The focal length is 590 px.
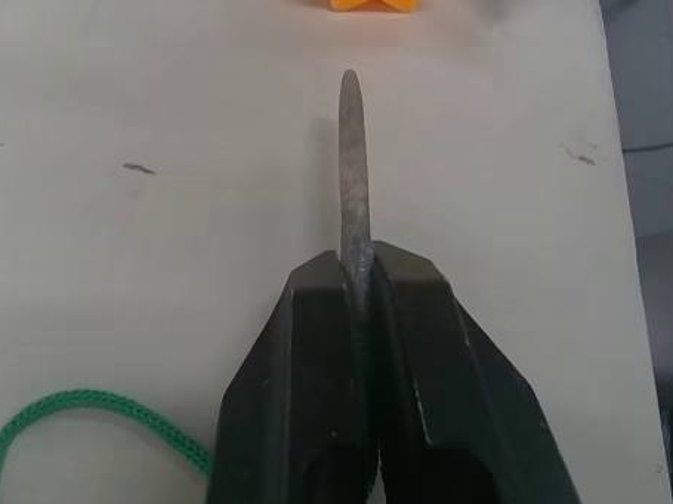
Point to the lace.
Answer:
(90, 399)

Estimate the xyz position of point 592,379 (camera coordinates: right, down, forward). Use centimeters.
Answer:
(4.6, 2.3, 11.0)

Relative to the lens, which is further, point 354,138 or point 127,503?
point 354,138

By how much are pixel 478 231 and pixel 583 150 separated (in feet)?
0.125

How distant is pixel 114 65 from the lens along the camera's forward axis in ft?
0.406

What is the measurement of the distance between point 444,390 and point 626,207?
87mm

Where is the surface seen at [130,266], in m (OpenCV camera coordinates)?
(-0.038, 0.003, 0.105)

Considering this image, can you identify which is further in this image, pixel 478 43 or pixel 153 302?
pixel 478 43

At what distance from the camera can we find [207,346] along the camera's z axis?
0.100 m

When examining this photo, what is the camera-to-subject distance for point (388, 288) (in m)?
0.077

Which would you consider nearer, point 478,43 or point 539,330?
point 539,330

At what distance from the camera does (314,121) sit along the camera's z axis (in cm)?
12.5

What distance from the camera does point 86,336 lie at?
9.8cm

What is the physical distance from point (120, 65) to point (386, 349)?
0.092m

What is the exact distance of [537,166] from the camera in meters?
0.131

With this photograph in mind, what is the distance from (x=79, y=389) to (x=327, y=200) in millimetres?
56

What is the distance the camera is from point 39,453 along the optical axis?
0.295 feet

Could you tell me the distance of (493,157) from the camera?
13.0 cm
